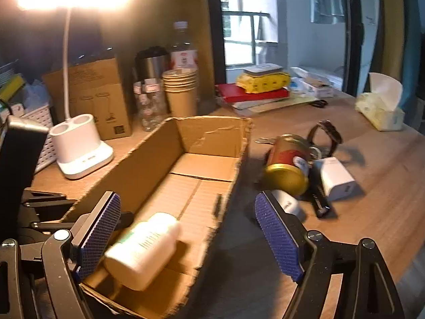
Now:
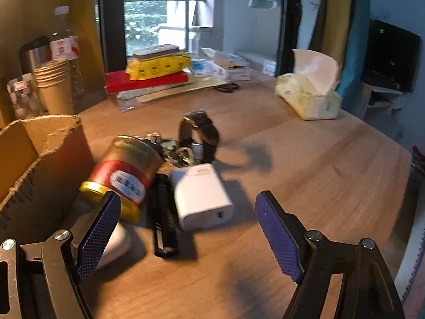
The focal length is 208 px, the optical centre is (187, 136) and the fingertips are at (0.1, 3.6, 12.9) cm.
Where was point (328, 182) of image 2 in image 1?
[400, 174]
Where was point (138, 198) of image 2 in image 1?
[307, 175]
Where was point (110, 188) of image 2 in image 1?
[295, 167]
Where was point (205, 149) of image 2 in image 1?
[331, 147]
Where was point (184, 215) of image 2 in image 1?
[331, 187]
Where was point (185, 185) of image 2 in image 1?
[326, 169]
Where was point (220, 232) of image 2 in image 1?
[345, 201]
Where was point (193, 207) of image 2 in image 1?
[336, 181]
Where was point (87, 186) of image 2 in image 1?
[277, 167]
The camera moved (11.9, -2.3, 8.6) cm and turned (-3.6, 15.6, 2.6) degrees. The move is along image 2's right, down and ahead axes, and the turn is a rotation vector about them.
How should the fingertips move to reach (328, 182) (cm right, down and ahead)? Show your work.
Same point in image 1: (400, 174)
Lens distortion: too large to triangulate
Depth by eye ≈ 20.6 cm
Right of the camera ≈ 17.2 cm
Down from the camera ≈ 5.7 cm
From the fingertips = (right, down, depth) − fingertips = (17.2, 5.7, 20.6) − (0.1, 3.6, 12.9) = (17.1, 2.1, 7.7) cm
Is that point where the fingertips would close? no
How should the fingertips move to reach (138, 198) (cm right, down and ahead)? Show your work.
Same point in image 1: (307, 175)
Lens distortion: too large to triangulate
Depth by eye ≈ 15.8 cm
Right of the camera ≈ -3.9 cm
Down from the camera ≈ 5.0 cm
From the fingertips = (right, down, depth) − fingertips = (-3.9, 5.0, 15.8) − (0.1, 3.6, 12.9) = (-4.0, 1.4, 2.9) cm
Is that point where the fingertips would close? no
